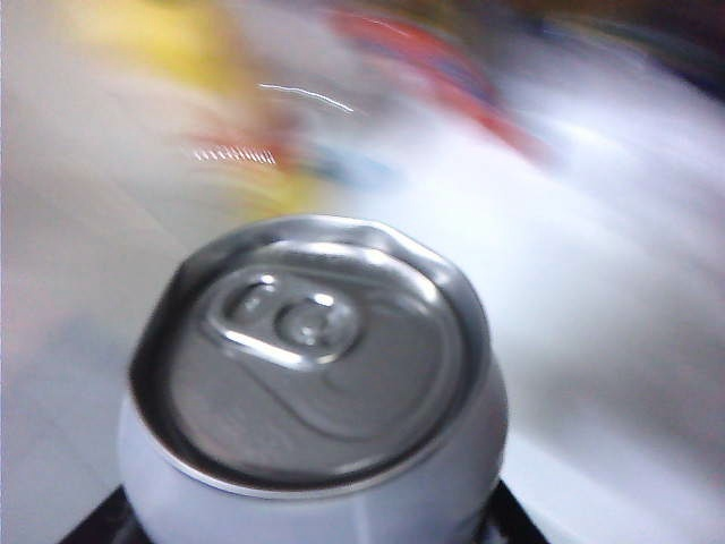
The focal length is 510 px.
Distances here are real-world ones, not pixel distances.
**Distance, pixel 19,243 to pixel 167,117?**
104 mm

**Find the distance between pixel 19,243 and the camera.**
267 mm

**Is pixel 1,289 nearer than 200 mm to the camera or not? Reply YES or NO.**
NO

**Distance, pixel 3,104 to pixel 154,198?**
82 mm

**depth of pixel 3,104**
243 mm

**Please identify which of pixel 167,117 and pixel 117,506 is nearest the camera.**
pixel 117,506

